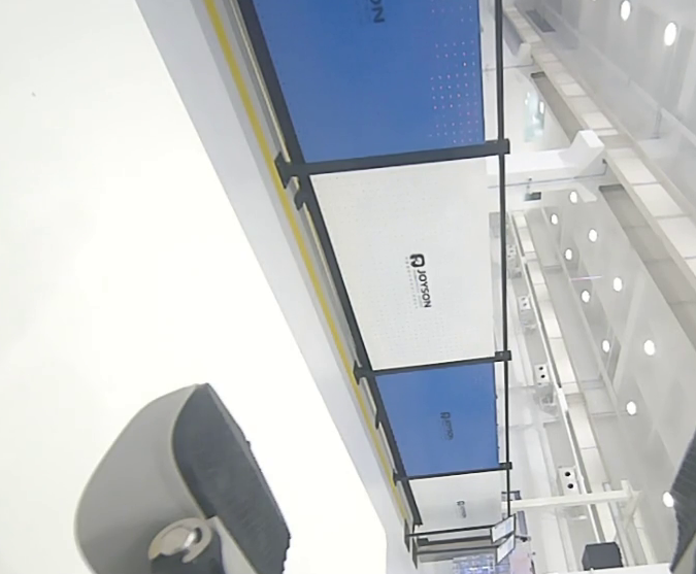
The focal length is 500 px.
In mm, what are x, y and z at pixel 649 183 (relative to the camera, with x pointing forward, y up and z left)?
(4842, 1180, -3274)

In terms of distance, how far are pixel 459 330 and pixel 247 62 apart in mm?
1574

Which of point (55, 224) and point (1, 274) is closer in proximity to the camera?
point (1, 274)

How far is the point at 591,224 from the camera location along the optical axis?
20.117 feet

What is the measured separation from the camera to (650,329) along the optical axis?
15.873ft

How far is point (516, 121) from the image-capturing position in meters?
6.876

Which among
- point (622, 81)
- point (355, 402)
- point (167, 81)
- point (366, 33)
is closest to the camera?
point (167, 81)

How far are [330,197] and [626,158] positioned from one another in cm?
444.0

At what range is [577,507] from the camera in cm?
470.2

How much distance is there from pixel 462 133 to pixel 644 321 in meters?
4.097

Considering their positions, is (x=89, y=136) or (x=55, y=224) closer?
(x=55, y=224)

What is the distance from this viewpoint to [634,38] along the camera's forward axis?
543.0cm

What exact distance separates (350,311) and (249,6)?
1.373 meters

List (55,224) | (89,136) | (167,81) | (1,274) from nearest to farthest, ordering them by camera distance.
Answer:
1. (1,274)
2. (55,224)
3. (89,136)
4. (167,81)

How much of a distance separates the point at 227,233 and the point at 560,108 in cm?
701.2

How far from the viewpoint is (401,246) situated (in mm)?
2483

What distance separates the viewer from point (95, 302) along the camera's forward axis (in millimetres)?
327

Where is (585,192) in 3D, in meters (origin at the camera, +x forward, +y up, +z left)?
(5.736, 1.232, -2.976)

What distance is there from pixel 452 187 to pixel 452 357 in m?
1.017

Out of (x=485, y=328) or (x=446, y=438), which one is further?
(x=446, y=438)

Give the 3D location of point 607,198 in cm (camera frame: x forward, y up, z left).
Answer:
(567.8, 116.8, -326.8)

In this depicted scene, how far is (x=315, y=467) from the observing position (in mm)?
608

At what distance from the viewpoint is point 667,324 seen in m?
4.576
